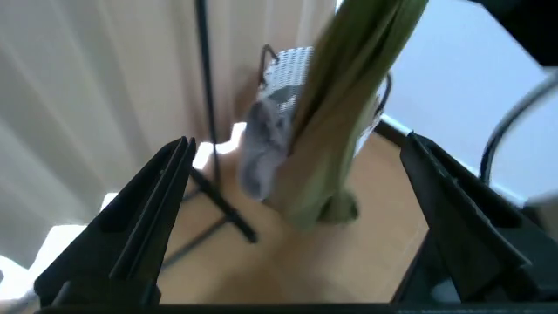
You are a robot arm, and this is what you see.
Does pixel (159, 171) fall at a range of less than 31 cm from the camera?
Yes.
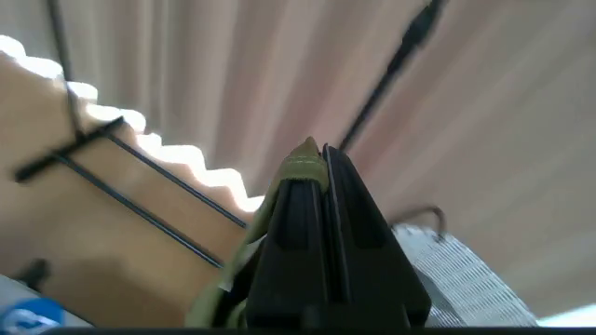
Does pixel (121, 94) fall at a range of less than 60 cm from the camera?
No.
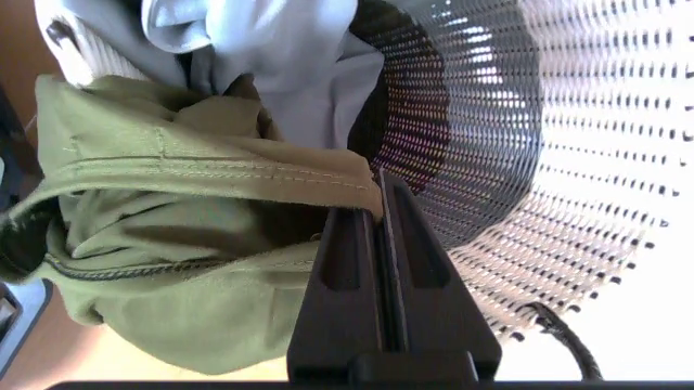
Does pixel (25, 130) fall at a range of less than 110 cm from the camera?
Yes.
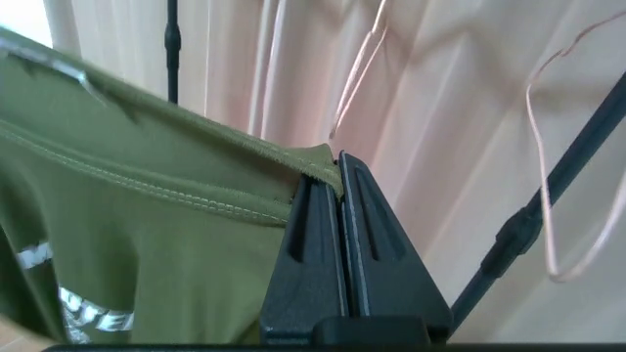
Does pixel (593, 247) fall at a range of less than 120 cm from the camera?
Yes.
